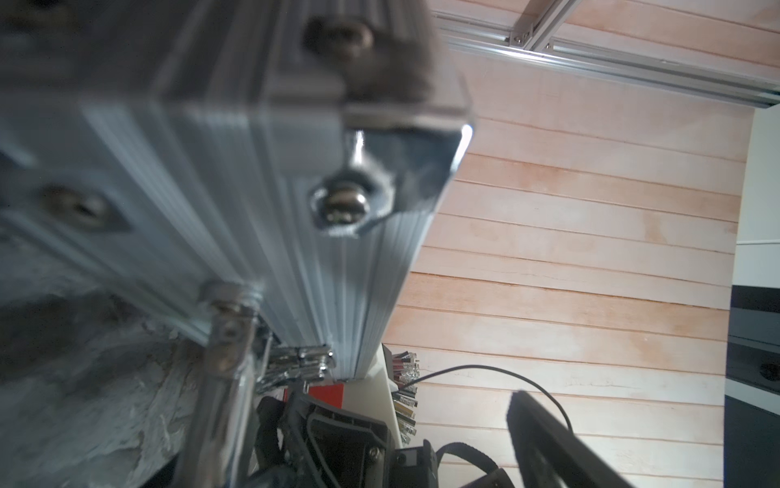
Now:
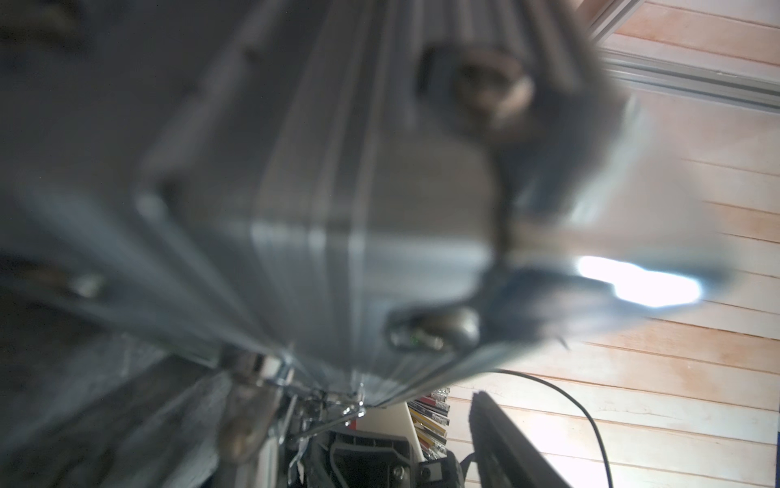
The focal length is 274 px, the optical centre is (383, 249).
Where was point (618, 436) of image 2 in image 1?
[584, 408]
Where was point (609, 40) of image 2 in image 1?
[561, 30]
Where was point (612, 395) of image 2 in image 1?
[577, 370]
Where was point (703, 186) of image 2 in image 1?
[653, 169]
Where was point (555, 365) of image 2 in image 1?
[523, 345]
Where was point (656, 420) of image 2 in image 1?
[617, 391]
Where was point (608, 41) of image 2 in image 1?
[561, 31]
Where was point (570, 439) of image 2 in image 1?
hidden
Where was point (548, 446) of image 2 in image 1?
hidden
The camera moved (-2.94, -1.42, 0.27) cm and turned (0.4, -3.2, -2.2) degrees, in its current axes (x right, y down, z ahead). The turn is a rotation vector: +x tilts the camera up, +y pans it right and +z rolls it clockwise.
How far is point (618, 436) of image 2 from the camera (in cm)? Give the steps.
Same point in image 1: (584, 408)
Lens distortion: small, but non-square pixels can throw off triangulation
Depth ≈ 54.2 cm
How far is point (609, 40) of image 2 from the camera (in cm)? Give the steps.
Same point in image 1: (561, 30)
Lens distortion: small, but non-square pixels can throw off triangulation
Depth ≈ 49.1 cm
